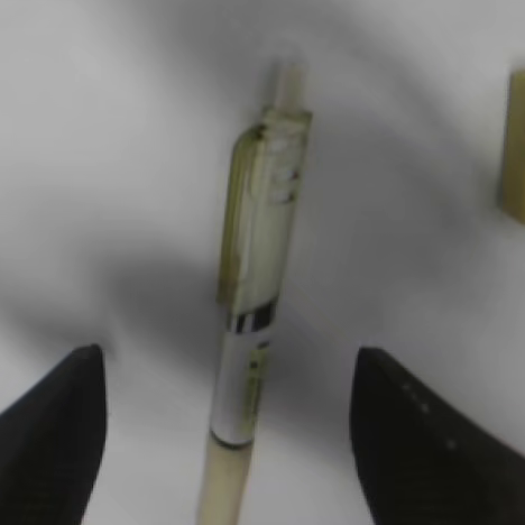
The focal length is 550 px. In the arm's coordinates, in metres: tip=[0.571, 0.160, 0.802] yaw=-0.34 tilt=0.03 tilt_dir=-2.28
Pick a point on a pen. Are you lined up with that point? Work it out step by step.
Pen: pixel (268, 153)
Going straight down, the gripper lands at: (226, 335)
Gap right in the picture ≈ 0.009 m
Gap up in the picture ≈ 0.048 m
Picture right, in the arm's axes = (cos(yaw), sin(yaw)) = (cos(-0.34), sin(-0.34)) = (0.943, -0.333)
Picture up, in the arm's axes = (-sin(yaw), cos(yaw)) = (0.333, 0.943)
Move = gap right * picture right + gap up * picture up = 0.009 * (0.943, -0.333) + 0.048 * (0.333, 0.943) = (0.024, 0.042) m
New position = tip + move = (0.571, 0.160) + (0.024, 0.042) = (0.595, 0.202) m
Distance to move = sqrt(0.024^2 + 0.042^2) = 0.048 m
Lined up (within 0.02 m)? 0.048 >= 0.02, so no
